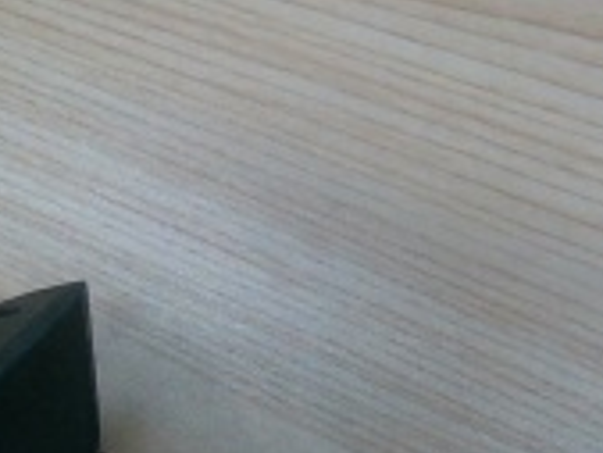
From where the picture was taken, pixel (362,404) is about 10.1 centimeters away.
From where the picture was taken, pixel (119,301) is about 11.1 centimeters away.
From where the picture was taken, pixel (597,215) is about 11.6 centimeters away.
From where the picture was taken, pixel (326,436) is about 9.9 centimeters away.
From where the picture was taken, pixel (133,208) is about 11.9 centimeters away.
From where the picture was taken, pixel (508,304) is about 10.8 centimeters away.
